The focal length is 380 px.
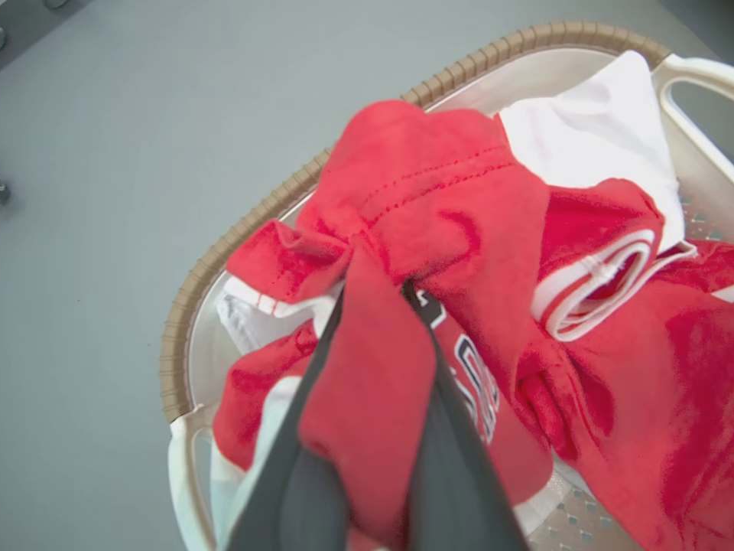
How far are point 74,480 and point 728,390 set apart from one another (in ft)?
1.574

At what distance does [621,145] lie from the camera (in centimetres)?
18.4

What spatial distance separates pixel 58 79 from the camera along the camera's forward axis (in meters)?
0.384

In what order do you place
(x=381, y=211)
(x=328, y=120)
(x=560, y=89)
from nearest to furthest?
(x=381, y=211), (x=560, y=89), (x=328, y=120)

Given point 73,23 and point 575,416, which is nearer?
point 575,416

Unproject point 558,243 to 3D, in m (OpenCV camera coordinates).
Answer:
(0.079, -0.013, 0.152)

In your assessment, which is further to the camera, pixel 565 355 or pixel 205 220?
pixel 205 220

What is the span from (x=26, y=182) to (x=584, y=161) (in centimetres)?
50.1

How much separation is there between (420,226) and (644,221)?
0.106 m

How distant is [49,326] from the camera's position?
1.149ft

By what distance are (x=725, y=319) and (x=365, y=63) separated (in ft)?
1.093

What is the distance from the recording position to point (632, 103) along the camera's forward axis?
0.589 feet

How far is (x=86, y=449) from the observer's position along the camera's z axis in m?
0.332

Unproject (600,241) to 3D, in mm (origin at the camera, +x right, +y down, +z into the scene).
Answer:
(94, -14, 149)

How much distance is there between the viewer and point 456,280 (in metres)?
0.100

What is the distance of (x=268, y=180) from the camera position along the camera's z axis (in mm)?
344

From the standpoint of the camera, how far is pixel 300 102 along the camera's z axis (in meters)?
0.350

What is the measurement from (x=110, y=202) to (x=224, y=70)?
0.564ft

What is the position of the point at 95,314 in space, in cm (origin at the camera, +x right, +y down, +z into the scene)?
(-25.4, 3.7, 34.7)

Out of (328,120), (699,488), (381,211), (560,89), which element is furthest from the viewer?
(328,120)

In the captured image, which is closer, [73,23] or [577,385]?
[577,385]

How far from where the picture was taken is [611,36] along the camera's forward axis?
6.85 inches

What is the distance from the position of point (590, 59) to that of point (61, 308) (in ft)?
1.520
